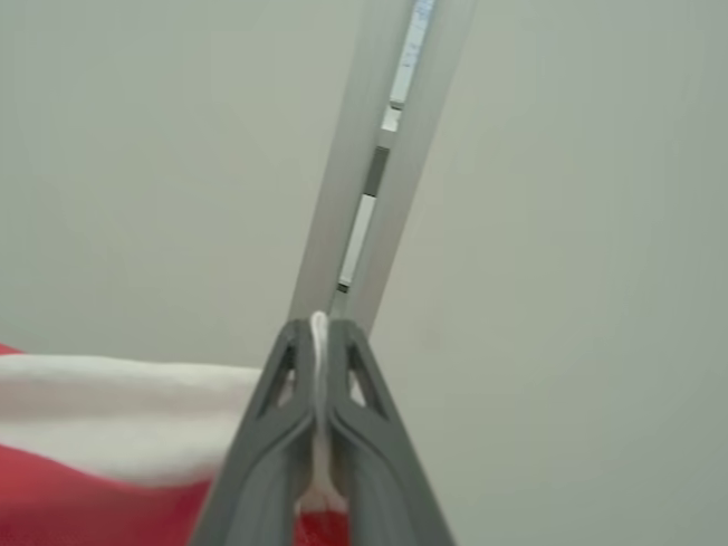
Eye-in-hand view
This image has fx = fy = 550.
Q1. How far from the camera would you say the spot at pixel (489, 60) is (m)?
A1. 0.460 m

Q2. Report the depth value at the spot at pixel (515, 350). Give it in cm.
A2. 48.6 cm

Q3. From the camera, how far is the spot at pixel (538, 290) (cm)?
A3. 47.6 cm

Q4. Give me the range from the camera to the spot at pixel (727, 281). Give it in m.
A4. 0.446 m

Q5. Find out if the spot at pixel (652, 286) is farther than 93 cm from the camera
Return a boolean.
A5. false

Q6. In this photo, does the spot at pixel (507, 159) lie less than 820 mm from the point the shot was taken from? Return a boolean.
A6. true

